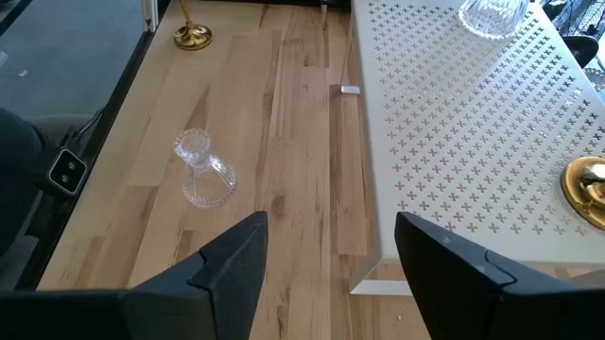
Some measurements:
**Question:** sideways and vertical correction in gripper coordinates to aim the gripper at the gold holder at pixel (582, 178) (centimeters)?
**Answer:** 20.4 to the right, 3.4 down

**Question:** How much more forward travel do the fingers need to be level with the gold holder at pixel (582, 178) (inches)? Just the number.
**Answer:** 4.9

